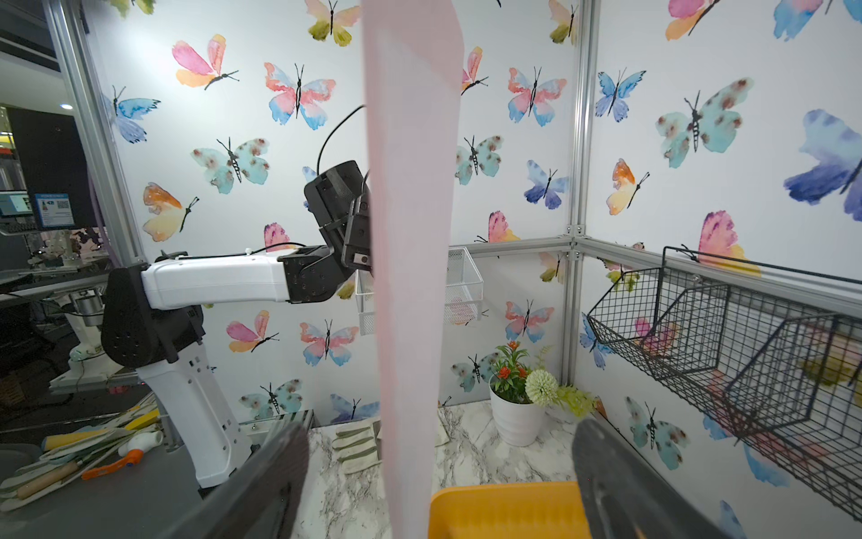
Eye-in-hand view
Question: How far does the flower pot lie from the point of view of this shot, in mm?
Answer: 633

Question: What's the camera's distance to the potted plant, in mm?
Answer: 638

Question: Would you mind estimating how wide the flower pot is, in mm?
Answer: 102

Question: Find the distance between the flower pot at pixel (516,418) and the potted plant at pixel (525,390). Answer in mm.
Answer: 58

